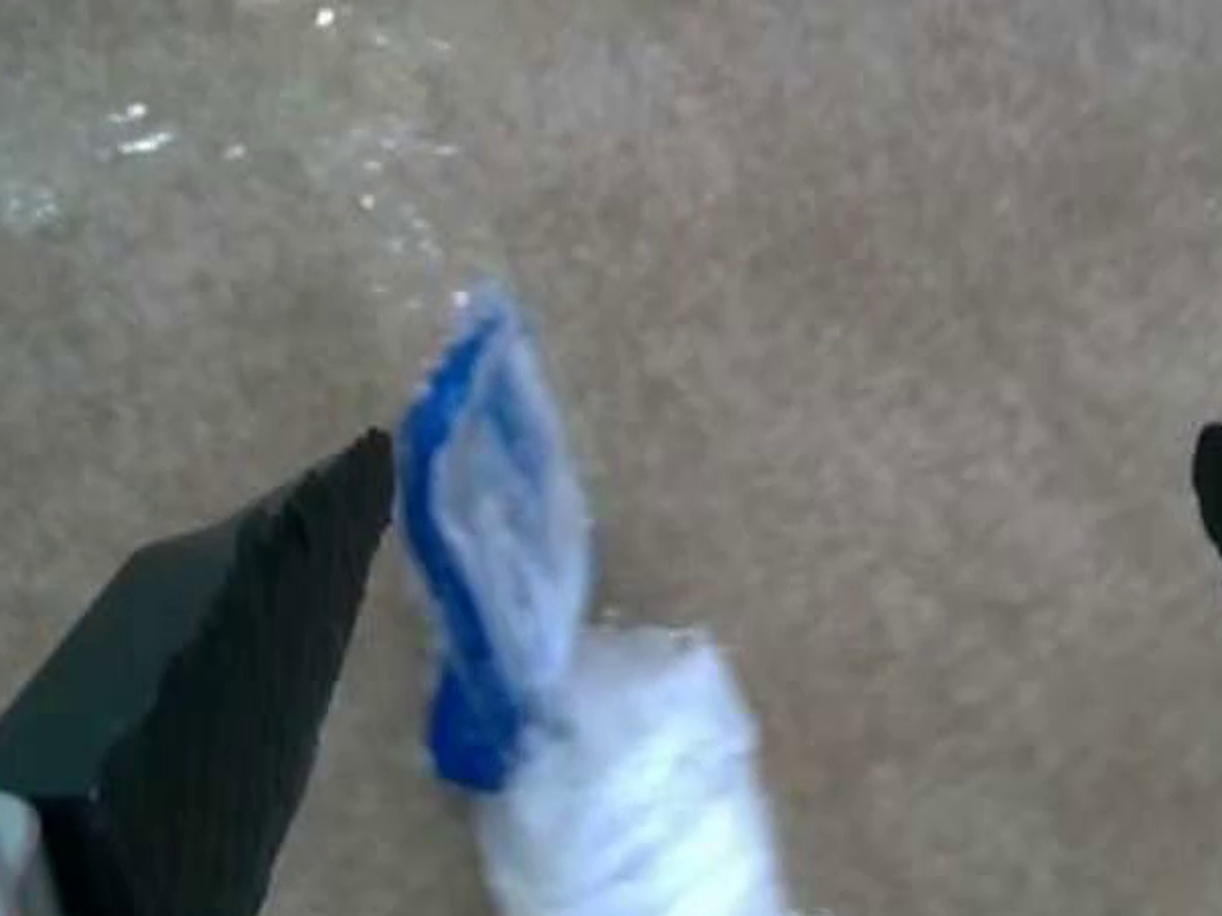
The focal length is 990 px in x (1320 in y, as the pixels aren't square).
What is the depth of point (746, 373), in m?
0.299
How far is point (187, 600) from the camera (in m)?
0.087
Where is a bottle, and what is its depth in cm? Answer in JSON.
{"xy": [596, 777], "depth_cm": 20.2}
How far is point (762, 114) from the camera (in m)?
0.342
